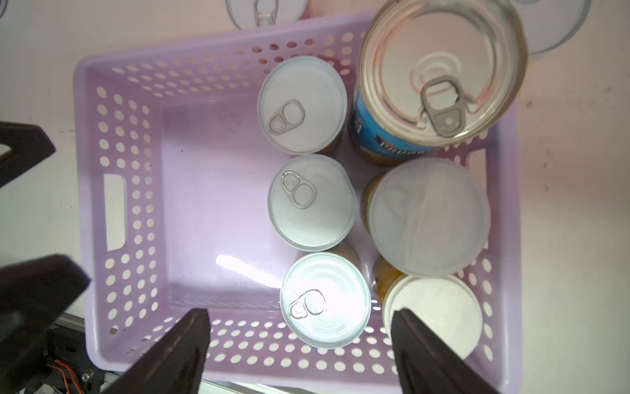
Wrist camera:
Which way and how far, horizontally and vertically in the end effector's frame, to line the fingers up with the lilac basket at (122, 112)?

Left 7.5 in / up 2.3 in.

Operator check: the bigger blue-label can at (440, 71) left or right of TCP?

Right.

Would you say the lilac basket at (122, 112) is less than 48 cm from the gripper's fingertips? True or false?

True.

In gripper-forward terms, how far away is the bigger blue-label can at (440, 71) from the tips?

Approximately 3.2 in.

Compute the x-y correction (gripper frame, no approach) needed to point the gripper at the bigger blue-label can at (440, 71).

Right 3.0 in / up 3.6 in.

